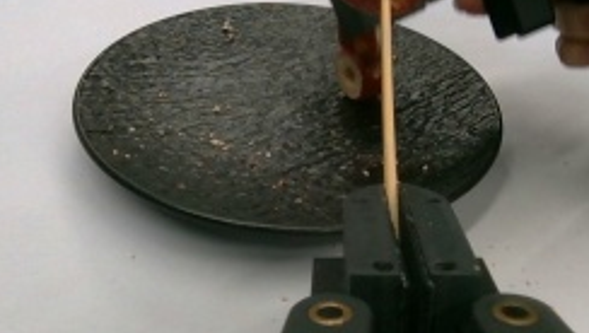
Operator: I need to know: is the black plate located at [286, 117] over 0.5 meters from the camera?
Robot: No.
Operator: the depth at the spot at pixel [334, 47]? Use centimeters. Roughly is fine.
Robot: 32 centimeters.
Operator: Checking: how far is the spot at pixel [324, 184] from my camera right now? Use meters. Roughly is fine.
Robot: 0.23 meters.
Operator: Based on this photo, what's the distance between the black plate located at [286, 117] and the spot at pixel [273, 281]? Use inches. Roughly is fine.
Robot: 4 inches.
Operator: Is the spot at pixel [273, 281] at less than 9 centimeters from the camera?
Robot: No.
